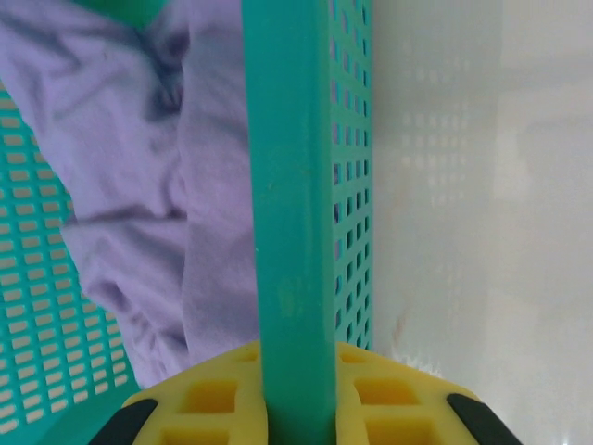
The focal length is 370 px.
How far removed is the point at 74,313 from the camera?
0.788ft

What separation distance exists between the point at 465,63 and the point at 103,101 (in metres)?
0.162

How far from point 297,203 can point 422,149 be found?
108 mm

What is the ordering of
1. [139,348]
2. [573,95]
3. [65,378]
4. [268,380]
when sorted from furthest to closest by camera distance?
1. [65,378]
2. [139,348]
3. [573,95]
4. [268,380]

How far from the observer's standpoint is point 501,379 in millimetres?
143

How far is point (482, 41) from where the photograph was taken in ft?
0.417

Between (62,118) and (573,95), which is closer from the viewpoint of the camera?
(573,95)

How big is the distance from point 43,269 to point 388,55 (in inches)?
9.24

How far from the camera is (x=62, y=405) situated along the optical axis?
9.55 inches

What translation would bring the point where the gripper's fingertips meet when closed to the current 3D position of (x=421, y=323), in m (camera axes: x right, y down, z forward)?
(0.052, 0.009, 0.064)

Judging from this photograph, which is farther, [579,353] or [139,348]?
[139,348]

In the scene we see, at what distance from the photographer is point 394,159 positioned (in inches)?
5.99

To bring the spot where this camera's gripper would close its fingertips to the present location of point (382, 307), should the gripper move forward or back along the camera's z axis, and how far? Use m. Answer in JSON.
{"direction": "forward", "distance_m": 0.073}

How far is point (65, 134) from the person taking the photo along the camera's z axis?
186mm

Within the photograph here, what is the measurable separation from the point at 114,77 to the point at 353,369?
175 mm

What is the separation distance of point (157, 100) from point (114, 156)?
0.036m

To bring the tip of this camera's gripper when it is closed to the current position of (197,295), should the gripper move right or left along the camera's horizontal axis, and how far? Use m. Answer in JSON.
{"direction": "left", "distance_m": 0.044}

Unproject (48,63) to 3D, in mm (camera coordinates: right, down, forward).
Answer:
(-127, -81, 185)

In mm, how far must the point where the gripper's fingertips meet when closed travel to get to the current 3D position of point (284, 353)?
38

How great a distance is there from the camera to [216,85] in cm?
15.4

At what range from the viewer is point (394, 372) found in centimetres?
7.2

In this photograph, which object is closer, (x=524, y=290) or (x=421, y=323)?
(x=524, y=290)

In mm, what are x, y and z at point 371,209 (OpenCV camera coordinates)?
(31, -5, 152)

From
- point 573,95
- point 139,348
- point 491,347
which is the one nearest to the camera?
point 573,95

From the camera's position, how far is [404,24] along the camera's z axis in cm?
14.0

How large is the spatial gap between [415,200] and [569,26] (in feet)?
0.242

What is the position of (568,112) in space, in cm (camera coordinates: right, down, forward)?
(8.8, -3.6, 11.7)
